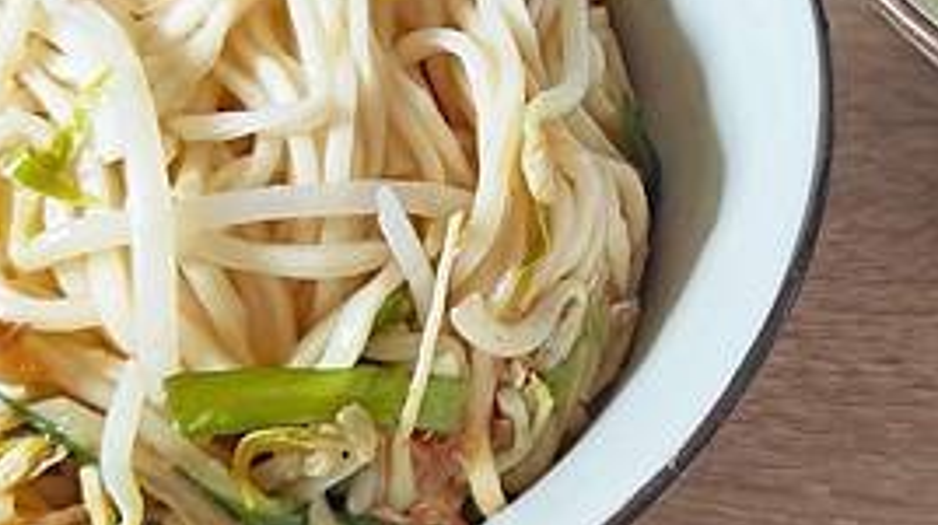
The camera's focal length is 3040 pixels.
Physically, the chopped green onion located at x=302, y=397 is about 3.5 cm in length.
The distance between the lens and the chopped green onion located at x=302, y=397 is 35.3 cm.
